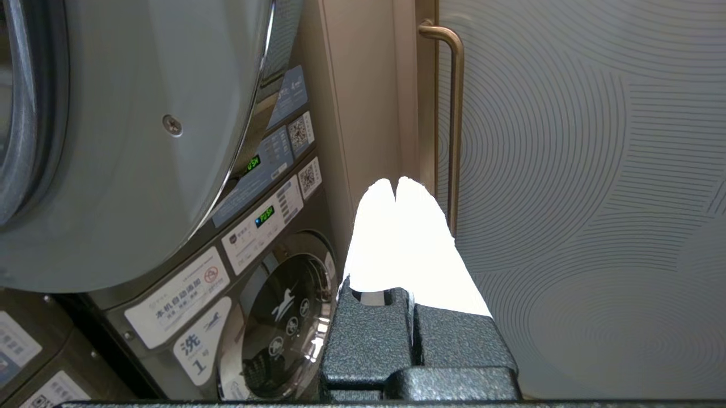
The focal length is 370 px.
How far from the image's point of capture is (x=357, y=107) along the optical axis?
1229 mm

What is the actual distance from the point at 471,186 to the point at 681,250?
458 millimetres

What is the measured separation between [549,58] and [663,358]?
81.6 centimetres

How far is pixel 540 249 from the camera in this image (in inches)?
36.70

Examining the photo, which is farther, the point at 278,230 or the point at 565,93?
the point at 278,230

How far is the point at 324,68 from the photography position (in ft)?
3.35

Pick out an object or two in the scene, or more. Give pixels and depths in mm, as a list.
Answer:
- door handle [455,113]: 787 mm

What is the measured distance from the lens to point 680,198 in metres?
0.73

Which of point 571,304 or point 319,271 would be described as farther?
point 319,271

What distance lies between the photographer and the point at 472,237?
3.303 ft

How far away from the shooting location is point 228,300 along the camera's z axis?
82.8cm

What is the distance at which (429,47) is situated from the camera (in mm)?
776

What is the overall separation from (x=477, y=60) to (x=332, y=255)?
80.9cm

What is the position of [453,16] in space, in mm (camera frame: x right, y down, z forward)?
(187, -395, 768)

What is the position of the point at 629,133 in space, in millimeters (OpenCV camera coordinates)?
(521, -140, 716)

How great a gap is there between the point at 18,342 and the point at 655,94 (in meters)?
1.08

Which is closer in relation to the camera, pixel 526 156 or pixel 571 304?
pixel 526 156

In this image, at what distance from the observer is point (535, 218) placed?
0.90 metres
